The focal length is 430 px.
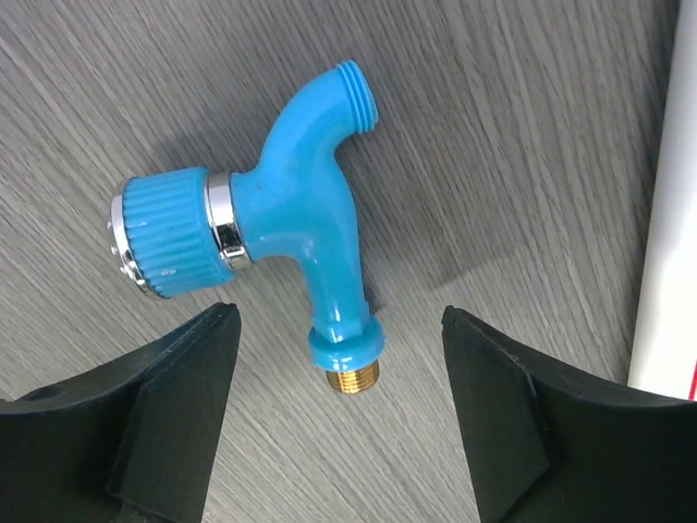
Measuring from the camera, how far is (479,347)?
10.9cm

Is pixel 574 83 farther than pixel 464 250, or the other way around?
pixel 464 250

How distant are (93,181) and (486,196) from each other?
0.448 feet

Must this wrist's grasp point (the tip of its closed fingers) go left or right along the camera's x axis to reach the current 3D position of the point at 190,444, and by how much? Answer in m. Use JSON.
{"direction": "left", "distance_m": 0.036}

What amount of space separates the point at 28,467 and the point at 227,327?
0.266 ft

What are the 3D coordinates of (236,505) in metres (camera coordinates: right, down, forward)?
(-0.058, 0.124, 0.218)

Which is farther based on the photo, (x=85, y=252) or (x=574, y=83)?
(x=85, y=252)

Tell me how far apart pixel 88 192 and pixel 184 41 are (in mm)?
62

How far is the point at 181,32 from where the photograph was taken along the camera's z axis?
0.418 ft

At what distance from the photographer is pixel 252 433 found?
196mm

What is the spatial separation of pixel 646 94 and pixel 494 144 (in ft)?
0.160

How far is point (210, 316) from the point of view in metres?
0.131

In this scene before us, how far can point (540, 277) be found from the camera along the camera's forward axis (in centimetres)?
16.2

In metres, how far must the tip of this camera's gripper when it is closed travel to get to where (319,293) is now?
0.014

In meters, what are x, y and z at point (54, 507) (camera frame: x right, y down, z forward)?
(-0.042, 0.035, 0.061)

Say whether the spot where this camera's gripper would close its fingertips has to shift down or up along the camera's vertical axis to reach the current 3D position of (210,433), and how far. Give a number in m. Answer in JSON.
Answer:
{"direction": "down", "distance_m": 0.030}

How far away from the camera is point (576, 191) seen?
5.82 inches

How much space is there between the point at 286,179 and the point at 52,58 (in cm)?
8.4

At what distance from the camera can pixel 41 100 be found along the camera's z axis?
0.445 ft

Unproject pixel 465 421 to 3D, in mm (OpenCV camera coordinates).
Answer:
(33, 45, 123)

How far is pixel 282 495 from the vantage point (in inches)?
8.44

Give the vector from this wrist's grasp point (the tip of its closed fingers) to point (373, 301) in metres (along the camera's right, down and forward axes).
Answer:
(0.012, -0.004, 0.017)

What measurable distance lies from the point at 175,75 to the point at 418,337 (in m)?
0.128

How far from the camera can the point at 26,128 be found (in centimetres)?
13.9

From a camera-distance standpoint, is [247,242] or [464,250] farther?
[464,250]
